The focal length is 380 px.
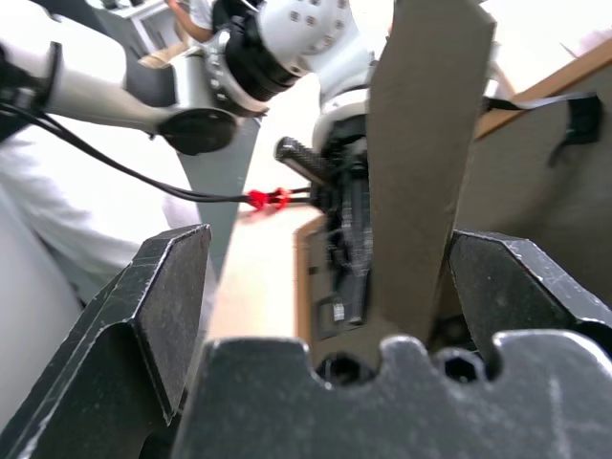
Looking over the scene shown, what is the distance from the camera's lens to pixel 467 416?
4.4 cm

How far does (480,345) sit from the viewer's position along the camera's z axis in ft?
0.273

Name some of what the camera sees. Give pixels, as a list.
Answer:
- grey-brown fold-out stand (421, 163)

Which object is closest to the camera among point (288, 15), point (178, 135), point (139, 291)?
point (139, 291)

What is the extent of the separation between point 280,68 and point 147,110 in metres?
0.109

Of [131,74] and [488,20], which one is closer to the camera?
[488,20]

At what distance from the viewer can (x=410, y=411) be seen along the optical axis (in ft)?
0.146

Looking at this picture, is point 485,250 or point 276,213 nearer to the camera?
point 485,250

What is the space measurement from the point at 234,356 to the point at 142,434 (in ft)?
0.096

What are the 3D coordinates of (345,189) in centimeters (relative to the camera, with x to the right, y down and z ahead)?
(2.2, -2.0, 18.8)

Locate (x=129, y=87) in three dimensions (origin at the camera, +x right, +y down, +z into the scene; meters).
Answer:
(-0.125, -0.104, 0.273)

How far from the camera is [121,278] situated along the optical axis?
0.069 m

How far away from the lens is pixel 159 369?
0.065 metres

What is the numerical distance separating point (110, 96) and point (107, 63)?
0.85 inches

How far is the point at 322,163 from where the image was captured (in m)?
0.197

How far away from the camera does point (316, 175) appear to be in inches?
7.78

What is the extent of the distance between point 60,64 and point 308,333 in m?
0.242

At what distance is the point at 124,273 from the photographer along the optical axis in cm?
7.0
